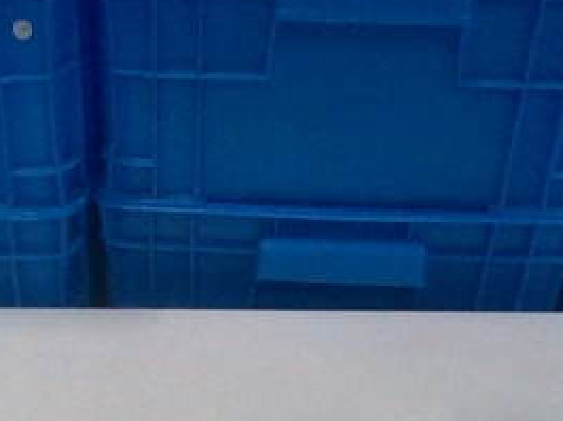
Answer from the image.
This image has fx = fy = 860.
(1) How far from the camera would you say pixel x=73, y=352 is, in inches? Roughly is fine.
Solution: 19
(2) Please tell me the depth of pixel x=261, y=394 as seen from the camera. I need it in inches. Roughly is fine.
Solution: 18
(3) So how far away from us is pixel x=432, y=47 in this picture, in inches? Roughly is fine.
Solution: 20
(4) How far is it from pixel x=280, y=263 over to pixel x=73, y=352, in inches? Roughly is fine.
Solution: 6
